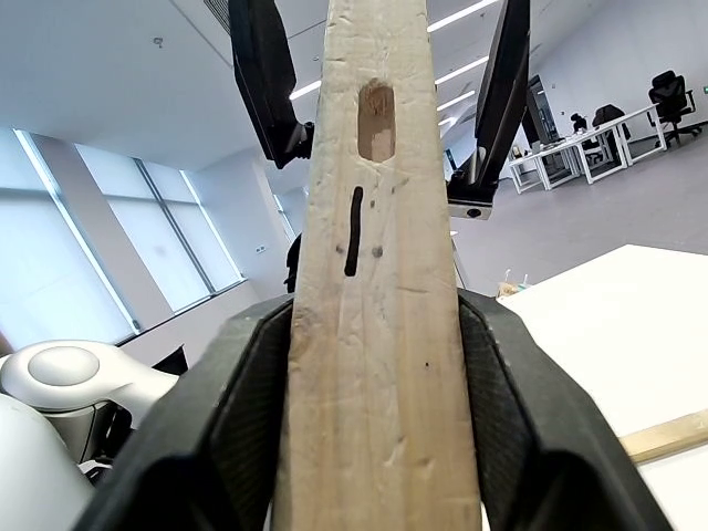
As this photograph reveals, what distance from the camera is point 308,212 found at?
0.088 metres

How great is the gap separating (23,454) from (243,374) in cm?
20.8

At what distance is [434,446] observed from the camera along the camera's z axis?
67mm

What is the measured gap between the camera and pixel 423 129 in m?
0.097

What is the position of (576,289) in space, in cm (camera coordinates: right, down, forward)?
(42.6, 1.3, 68.0)

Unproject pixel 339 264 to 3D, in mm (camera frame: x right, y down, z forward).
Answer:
(-6, -4, 82)

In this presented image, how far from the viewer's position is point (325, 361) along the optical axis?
2.93 inches

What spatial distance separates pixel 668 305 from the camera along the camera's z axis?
1.643ft

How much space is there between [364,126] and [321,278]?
0.051 metres

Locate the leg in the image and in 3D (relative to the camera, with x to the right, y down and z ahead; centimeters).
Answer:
[376, 277], at (0.3, -0.1, 8.1)

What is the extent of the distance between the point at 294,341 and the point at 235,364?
0.055 ft

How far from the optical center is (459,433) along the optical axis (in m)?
0.068

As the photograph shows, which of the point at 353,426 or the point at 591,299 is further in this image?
the point at 591,299

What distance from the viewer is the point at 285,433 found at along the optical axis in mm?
70

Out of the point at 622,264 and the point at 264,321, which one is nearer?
the point at 264,321

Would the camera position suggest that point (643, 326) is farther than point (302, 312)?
Yes

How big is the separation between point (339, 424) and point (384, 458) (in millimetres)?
11

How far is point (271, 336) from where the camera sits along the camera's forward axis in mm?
70
